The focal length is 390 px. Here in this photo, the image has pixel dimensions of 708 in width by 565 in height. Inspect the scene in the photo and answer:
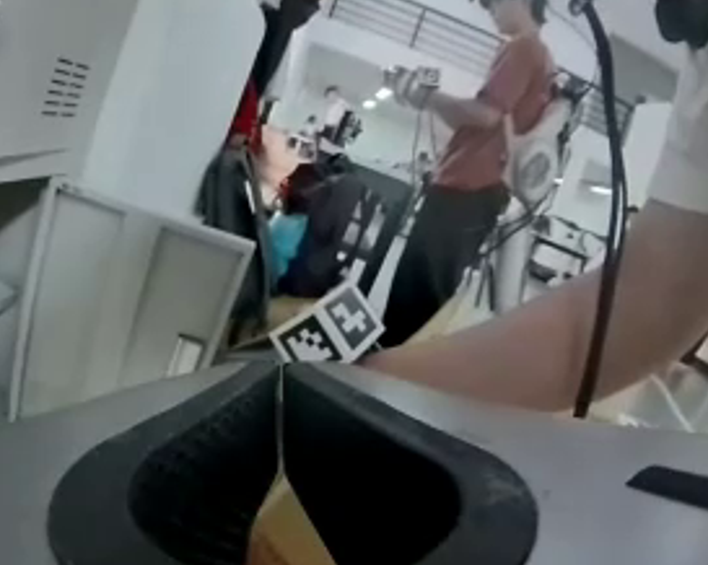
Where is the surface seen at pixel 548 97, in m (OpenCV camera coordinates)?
(0.656, -0.561, 1.152)

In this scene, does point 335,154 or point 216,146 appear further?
point 335,154

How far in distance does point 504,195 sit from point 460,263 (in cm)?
27.1

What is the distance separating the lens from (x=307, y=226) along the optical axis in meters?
1.15

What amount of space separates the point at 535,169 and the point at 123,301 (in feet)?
3.99

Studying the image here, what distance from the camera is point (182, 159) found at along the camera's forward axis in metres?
0.65

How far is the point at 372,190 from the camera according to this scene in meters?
1.35

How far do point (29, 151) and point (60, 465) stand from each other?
1.234 feet

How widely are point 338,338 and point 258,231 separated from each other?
0.61 metres

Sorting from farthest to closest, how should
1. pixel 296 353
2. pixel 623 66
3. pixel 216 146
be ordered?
pixel 623 66 → pixel 216 146 → pixel 296 353

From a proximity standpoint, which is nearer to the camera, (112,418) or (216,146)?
(112,418)

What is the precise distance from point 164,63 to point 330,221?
0.80 meters

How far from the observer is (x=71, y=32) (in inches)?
9.96

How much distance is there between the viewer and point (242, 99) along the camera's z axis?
3.378ft

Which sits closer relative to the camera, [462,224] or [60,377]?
[60,377]

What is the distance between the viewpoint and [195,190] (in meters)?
0.81

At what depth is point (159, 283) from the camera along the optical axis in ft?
1.47

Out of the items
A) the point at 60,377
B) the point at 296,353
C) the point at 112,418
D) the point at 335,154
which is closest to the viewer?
the point at 112,418

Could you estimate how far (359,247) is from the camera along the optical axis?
1.40 m

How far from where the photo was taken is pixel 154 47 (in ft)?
1.23

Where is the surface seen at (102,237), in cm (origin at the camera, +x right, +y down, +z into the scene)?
(-29.3, -4.1, 40.1)

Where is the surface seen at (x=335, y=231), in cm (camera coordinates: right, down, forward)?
(-5.4, -15.4, 121.9)

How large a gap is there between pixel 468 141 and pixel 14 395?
135.6 centimetres
